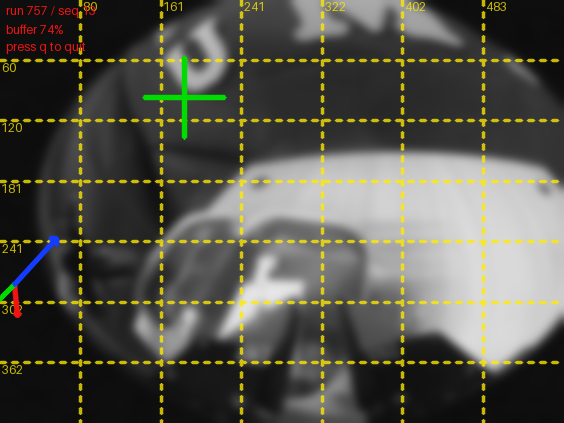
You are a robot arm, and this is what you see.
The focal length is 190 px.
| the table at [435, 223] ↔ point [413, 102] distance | 307 millimetres |
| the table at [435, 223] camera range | 240 millimetres |
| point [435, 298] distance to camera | 160 millimetres |
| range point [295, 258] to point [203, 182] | 602 millimetres |
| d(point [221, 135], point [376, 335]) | 670 millimetres |
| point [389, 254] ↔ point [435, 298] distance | 108 millimetres |
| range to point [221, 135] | 569 millimetres |
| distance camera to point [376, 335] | 72 millimetres |
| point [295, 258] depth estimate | 285 millimetres |
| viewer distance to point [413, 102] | 271 millimetres |
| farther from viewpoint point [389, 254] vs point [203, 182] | point [203, 182] |
